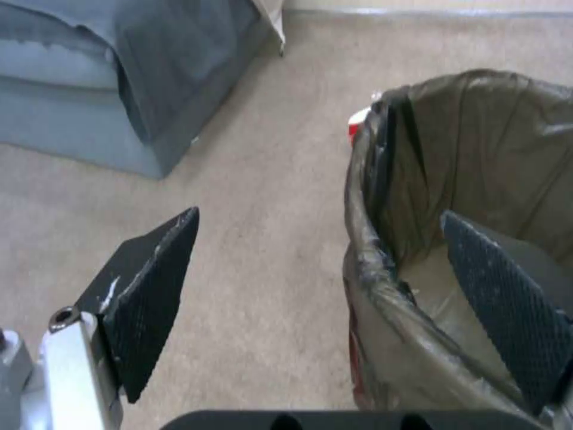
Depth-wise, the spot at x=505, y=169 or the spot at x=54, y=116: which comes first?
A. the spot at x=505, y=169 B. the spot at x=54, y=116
A. the spot at x=505, y=169
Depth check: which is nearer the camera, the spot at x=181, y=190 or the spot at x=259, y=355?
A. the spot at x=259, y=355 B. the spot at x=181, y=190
A. the spot at x=259, y=355
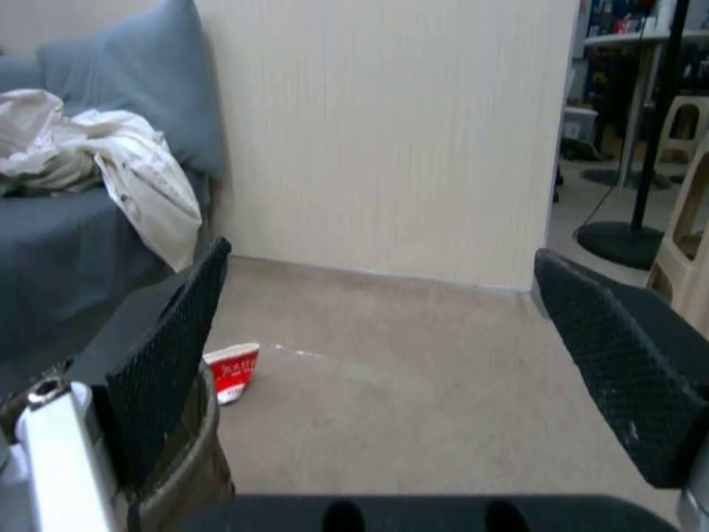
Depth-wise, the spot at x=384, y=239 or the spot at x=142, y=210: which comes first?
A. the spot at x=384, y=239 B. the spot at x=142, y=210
B. the spot at x=142, y=210
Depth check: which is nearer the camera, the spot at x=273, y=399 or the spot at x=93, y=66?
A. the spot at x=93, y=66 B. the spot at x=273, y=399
B. the spot at x=273, y=399
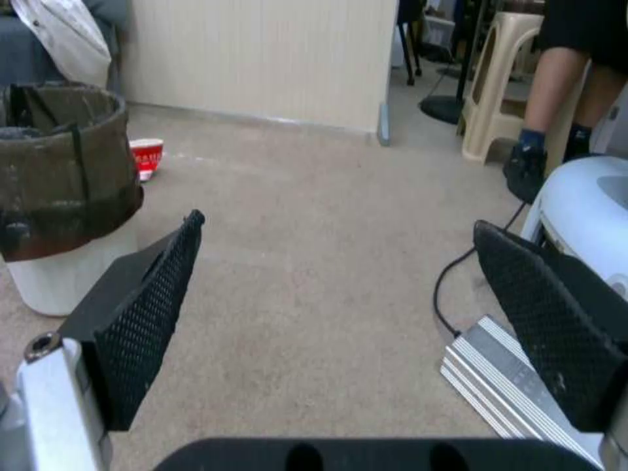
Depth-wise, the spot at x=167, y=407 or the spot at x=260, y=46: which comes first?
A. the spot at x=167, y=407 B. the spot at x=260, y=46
A. the spot at x=167, y=407
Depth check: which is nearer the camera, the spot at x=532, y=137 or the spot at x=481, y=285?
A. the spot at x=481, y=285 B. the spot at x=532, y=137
A. the spot at x=481, y=285
